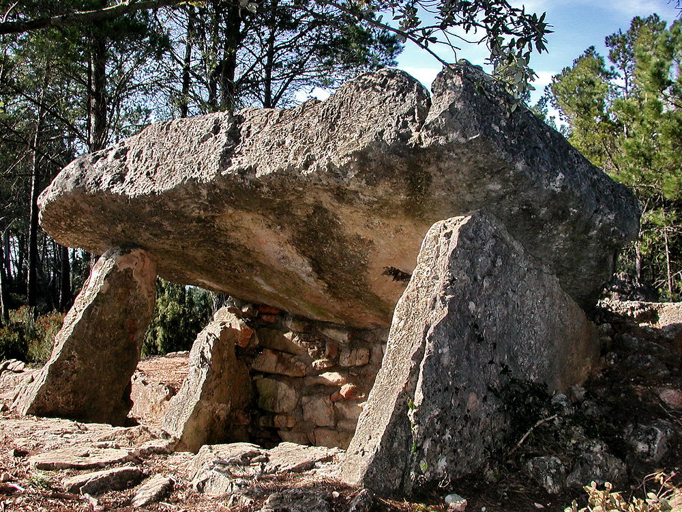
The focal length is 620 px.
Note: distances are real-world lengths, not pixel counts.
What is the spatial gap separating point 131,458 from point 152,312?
162 cm

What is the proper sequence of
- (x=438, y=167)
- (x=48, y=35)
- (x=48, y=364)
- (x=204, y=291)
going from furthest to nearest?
(x=204, y=291)
(x=48, y=35)
(x=48, y=364)
(x=438, y=167)

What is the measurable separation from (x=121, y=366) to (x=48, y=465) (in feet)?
5.25

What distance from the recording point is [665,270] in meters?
12.0

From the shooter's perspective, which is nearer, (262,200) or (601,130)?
(262,200)

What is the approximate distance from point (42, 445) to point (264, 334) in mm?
2205

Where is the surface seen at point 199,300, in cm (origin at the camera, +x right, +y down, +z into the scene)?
(-290, 90, 1277)

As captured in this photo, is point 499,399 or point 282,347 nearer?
point 499,399

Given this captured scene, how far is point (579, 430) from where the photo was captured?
289 cm

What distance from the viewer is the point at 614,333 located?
4.04m

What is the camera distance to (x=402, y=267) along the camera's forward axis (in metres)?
4.01

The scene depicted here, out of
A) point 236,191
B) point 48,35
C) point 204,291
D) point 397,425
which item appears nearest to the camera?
point 397,425

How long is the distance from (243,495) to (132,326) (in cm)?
247

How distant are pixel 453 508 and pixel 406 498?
19cm

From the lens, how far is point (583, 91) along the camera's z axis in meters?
13.5

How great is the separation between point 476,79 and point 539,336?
133 centimetres

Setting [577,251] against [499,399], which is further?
[577,251]

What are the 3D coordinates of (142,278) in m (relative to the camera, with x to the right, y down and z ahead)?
(-1.49, 0.17, 4.69)

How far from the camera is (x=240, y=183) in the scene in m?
3.59

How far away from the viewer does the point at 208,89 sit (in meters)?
9.81

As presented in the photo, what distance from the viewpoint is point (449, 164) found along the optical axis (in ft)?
9.84

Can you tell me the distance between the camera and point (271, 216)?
3887 millimetres

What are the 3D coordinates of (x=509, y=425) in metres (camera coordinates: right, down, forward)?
(0.77, 0.78, 2.86)
